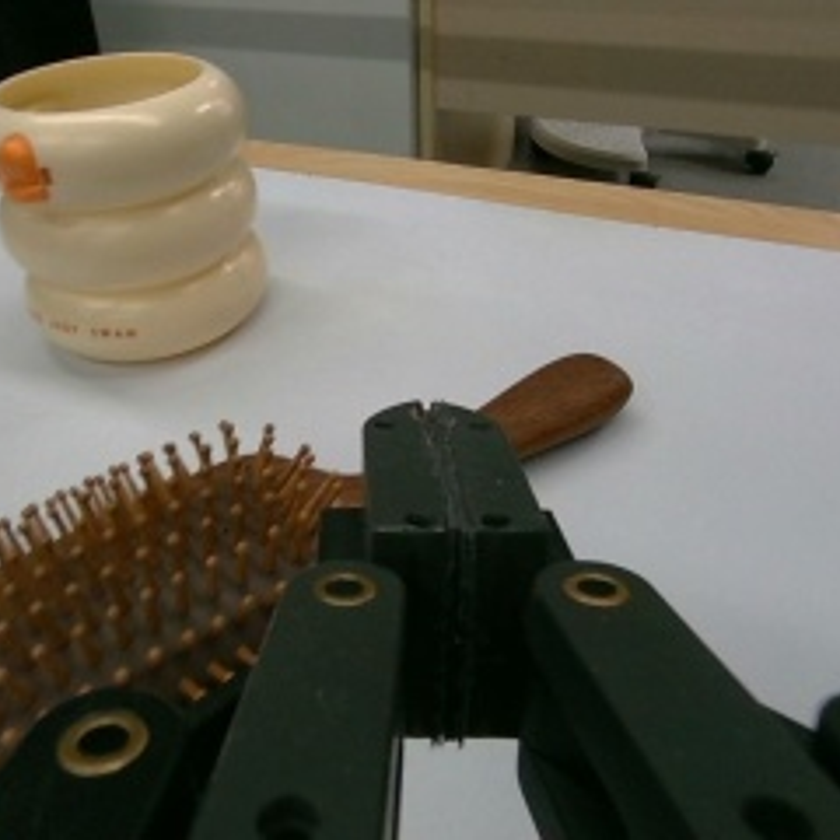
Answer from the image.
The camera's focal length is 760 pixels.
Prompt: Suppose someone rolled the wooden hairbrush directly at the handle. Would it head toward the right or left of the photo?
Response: right

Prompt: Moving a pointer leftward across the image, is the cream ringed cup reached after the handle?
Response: yes

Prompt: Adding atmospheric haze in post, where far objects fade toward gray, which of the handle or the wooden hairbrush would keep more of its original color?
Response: the wooden hairbrush

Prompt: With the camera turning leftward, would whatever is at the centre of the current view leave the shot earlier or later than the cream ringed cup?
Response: earlier

